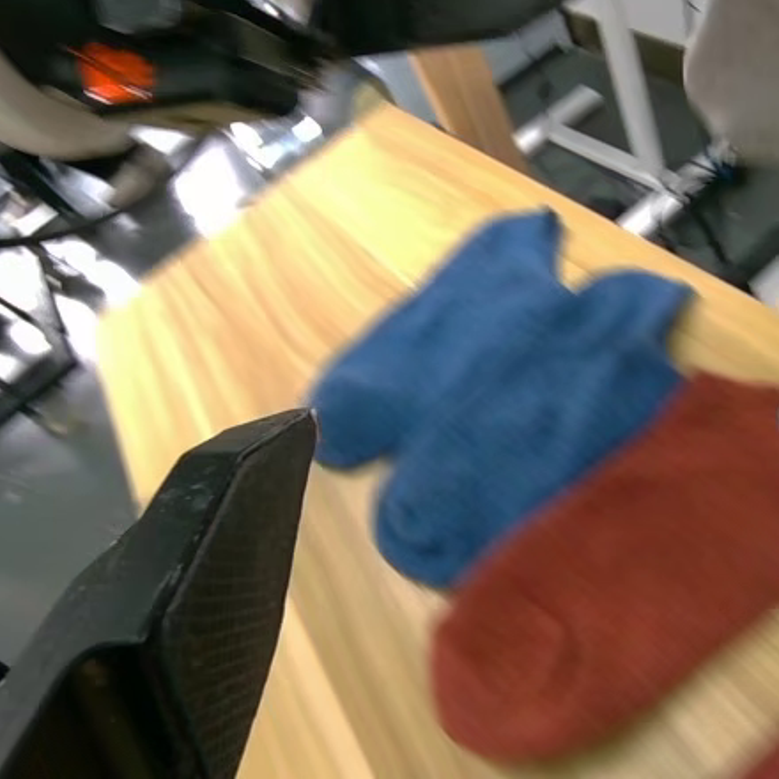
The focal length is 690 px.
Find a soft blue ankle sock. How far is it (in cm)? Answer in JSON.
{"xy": [560, 402], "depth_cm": 29.6}
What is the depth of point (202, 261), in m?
0.513
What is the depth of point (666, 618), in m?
0.229
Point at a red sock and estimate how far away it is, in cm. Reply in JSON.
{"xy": [659, 562], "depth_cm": 24.2}
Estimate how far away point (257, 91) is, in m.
0.135
